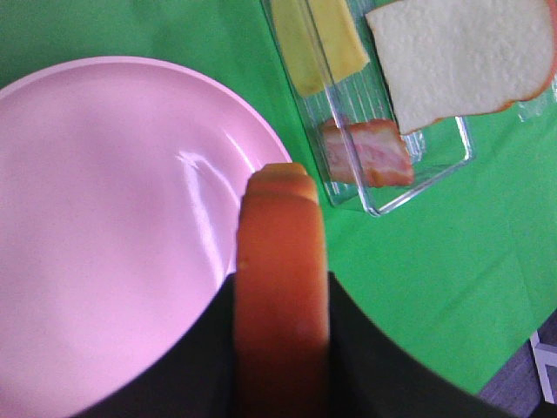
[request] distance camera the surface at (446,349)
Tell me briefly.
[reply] 404 mm or so.
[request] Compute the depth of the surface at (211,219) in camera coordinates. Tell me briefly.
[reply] It's 269 mm away.
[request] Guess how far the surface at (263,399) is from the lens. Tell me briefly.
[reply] 81 mm, roughly.
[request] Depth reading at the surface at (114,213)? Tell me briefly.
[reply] Approximately 242 mm.
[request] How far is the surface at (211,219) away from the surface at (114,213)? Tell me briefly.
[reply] Approximately 57 mm.
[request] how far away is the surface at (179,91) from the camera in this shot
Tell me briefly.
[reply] Somewhere near 253 mm.
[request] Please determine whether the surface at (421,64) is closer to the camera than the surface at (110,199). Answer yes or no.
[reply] no
